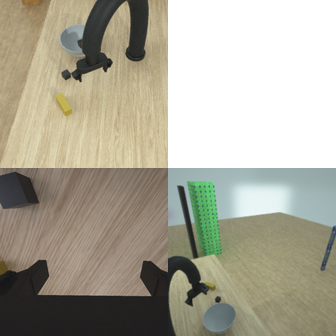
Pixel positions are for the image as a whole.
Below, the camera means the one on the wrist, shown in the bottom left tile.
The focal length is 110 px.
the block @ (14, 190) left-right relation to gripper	Left
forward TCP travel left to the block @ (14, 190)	0.9 in
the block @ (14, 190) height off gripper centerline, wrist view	Up by 3.1 in
